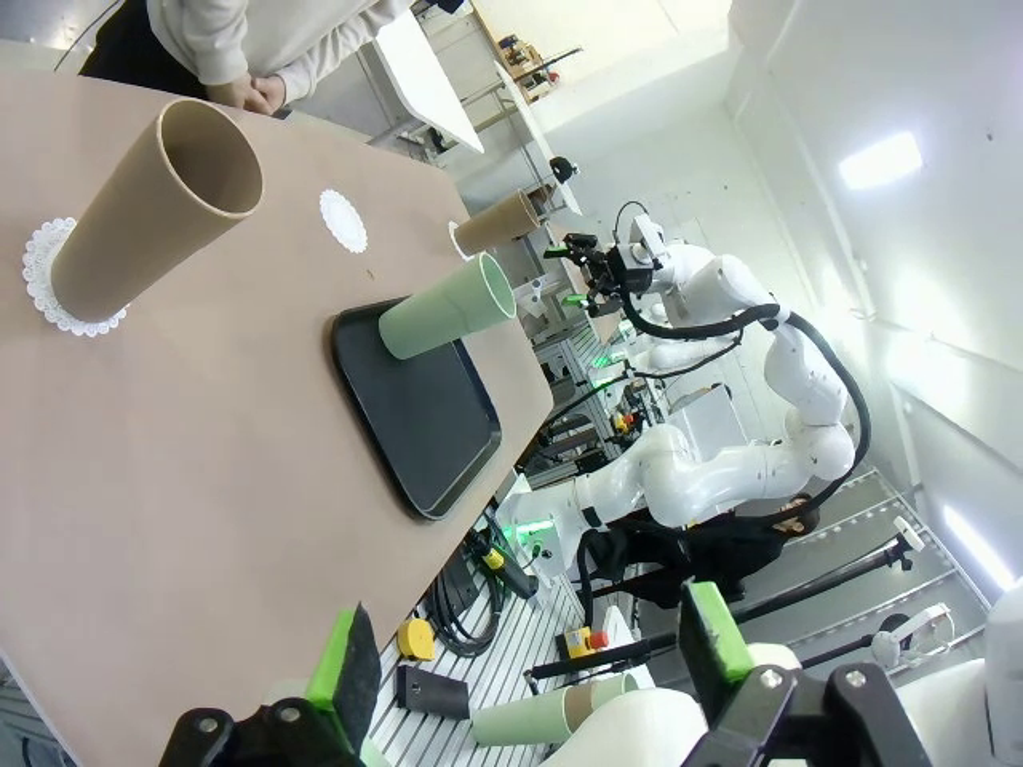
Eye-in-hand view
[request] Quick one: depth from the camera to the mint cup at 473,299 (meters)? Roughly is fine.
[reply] 0.65 meters.
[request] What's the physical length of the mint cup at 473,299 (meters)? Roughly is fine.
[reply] 0.17 meters.
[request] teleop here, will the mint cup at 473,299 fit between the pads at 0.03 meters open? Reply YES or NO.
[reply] NO.
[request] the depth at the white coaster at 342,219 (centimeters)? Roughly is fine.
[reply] 73 centimeters.
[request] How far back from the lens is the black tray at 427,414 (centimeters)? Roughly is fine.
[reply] 74 centimeters.
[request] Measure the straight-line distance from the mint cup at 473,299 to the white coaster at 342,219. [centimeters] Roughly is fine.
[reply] 24 centimeters.
